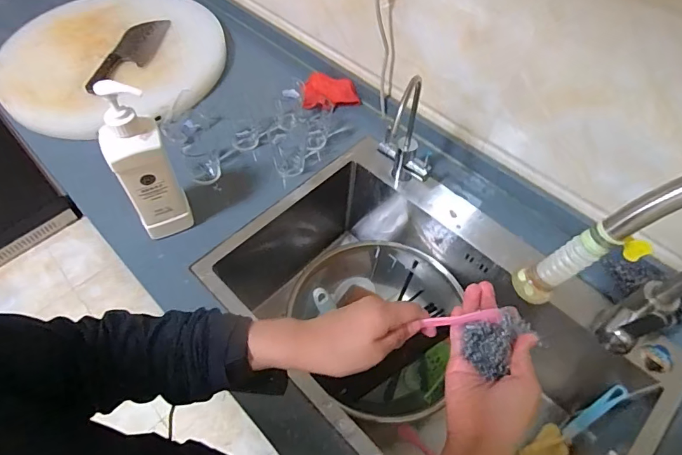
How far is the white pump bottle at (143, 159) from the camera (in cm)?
64.1
